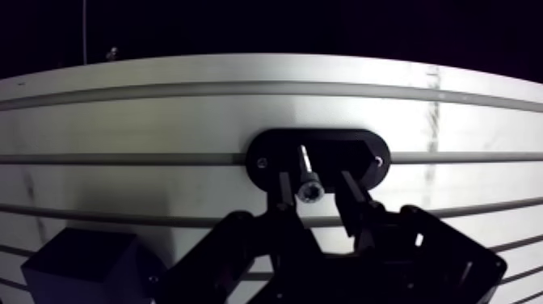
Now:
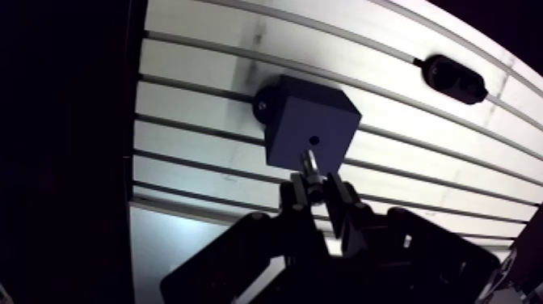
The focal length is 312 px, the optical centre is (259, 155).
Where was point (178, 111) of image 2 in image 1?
[13, 272]
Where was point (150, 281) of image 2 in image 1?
out of view
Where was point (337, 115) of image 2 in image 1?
[73, 283]
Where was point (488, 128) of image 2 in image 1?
[433, 206]
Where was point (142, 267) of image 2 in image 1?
out of view
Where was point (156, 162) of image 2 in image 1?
out of view
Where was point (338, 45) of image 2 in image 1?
[104, 176]
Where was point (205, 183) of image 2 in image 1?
out of view
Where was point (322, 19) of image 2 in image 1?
[74, 148]
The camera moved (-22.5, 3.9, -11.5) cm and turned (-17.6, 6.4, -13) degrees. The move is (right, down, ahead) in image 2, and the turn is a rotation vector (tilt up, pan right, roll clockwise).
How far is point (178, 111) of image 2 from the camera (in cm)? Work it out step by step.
In image 1: (13, 272)
Lens distortion: too large to triangulate
Depth by eye ≈ 34.7 cm
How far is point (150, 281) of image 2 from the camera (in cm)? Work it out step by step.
In image 1: out of view, so can't triangulate
Depth by eye ≈ 49.5 cm
